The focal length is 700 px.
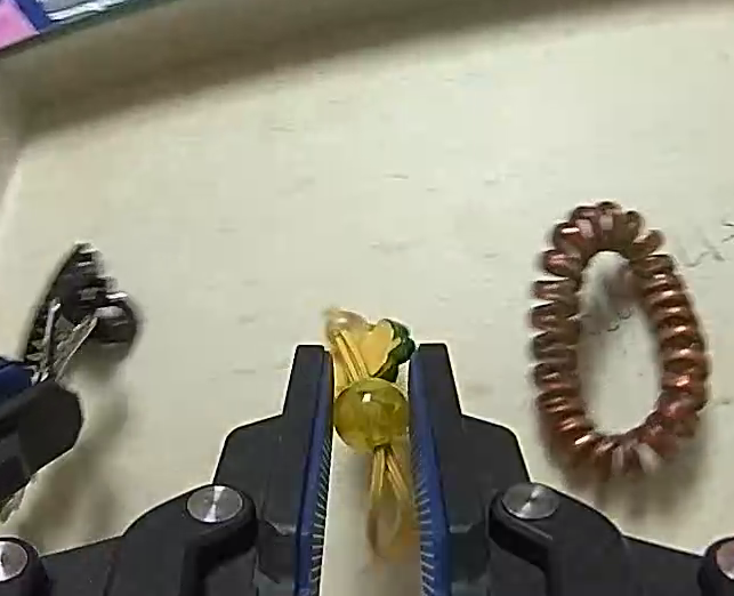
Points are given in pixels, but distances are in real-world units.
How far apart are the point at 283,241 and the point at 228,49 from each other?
0.080 meters

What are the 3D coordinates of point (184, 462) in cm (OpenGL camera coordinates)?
(-4.7, -4.3, -17.4)

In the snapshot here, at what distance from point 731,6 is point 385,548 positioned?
0.618 ft

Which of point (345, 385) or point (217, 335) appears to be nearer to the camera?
point (345, 385)

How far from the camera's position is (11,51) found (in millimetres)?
234

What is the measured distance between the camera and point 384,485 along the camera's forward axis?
0.142 metres

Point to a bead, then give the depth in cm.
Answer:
(370, 409), 11.8 cm

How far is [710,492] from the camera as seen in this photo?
136mm

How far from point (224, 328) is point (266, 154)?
0.058 meters

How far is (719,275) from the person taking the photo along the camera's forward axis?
0.513ft

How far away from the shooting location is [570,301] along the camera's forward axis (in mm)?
146

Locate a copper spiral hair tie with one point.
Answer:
[619, 339]

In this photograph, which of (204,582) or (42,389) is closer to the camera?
(204,582)

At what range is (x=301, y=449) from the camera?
0.091 meters

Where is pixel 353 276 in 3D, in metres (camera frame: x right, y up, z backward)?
(-0.004, 0.005, -0.185)

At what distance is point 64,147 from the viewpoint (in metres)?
0.245

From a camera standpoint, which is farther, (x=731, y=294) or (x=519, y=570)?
(x=731, y=294)

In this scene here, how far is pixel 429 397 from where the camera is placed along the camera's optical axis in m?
0.103

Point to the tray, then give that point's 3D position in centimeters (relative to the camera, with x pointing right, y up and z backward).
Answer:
(384,54), at (0.6, 7.8, -21.8)

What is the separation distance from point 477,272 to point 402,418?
0.213 feet
